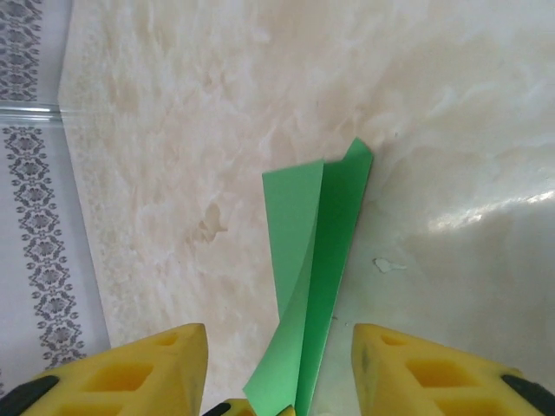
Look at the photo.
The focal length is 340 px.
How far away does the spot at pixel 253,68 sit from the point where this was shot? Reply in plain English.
I'd estimate 21.3 centimeters.
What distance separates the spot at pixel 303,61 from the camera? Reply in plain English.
About 18.0 centimeters from the camera.
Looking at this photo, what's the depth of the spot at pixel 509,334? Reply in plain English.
Depth: 12.2 centimeters.
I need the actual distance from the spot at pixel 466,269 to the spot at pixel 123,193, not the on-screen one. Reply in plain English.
Around 43.1 centimeters.
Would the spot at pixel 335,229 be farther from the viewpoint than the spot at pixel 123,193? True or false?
false
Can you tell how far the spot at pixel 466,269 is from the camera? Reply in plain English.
About 13.1 centimeters.
